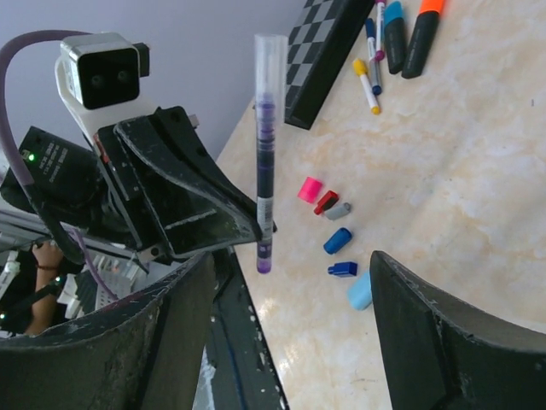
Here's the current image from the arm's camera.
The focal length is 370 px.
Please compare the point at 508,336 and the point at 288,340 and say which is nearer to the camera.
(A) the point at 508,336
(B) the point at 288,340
(A)
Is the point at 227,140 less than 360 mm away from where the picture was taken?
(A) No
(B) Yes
(A)
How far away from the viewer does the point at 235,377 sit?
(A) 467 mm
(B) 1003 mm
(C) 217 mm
(A)
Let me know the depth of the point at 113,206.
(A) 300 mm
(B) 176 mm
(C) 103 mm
(A)
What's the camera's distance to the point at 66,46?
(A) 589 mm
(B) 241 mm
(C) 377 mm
(B)
